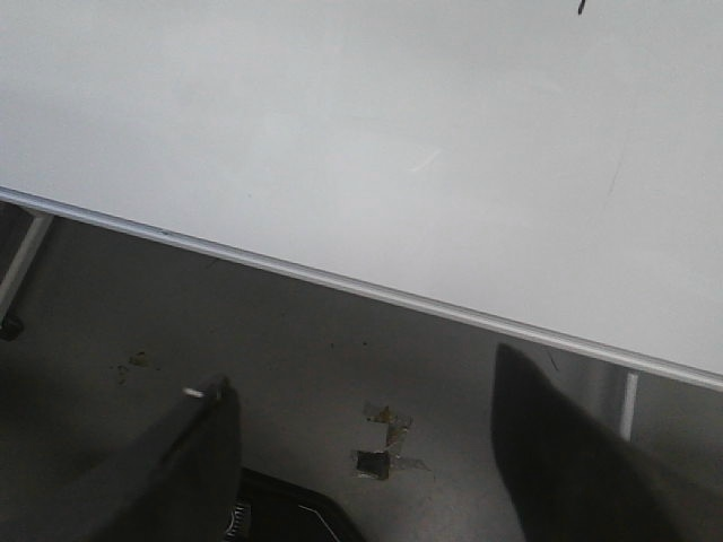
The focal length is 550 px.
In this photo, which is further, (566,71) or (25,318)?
(25,318)

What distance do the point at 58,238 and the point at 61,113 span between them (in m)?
0.90

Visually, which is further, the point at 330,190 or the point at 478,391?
the point at 478,391

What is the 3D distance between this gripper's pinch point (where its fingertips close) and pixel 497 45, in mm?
281

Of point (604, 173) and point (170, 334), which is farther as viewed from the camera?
point (170, 334)

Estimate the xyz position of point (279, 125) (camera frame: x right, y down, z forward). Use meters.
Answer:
(-0.058, -0.097, 0.410)

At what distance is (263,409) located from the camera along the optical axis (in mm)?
1109

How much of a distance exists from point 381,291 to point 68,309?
0.96m

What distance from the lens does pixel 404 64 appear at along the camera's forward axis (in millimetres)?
356

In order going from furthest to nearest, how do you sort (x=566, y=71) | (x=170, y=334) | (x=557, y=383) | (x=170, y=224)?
(x=170, y=334), (x=557, y=383), (x=170, y=224), (x=566, y=71)

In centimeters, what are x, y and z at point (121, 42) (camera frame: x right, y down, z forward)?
(-16.9, -15.4, 40.0)

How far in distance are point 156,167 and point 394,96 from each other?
0.717 feet

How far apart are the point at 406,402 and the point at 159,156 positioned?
77.4 cm

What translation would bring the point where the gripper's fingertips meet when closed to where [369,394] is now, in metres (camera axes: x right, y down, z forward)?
(0.021, 0.238, 0.984)

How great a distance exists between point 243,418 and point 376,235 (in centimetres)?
77.4

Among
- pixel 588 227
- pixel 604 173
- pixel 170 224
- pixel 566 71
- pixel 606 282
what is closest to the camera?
pixel 566 71

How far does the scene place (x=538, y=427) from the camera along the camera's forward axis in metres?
0.09

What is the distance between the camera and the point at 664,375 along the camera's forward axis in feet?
1.50

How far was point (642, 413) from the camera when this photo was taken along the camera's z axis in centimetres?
100.0

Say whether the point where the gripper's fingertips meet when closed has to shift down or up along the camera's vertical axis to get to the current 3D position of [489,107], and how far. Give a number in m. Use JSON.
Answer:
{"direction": "up", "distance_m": 0.129}

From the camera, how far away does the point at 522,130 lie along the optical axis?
36.3cm

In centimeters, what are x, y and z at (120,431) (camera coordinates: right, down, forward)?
(-47.1, 34.4, 111.0)

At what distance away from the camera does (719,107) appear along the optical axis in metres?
0.32

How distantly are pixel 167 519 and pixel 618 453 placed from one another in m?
0.06

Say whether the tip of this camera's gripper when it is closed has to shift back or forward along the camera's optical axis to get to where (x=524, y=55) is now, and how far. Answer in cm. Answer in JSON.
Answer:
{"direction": "forward", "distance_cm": 21.7}

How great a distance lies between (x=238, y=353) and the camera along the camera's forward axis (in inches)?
45.22

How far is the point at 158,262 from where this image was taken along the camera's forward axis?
48.21 inches
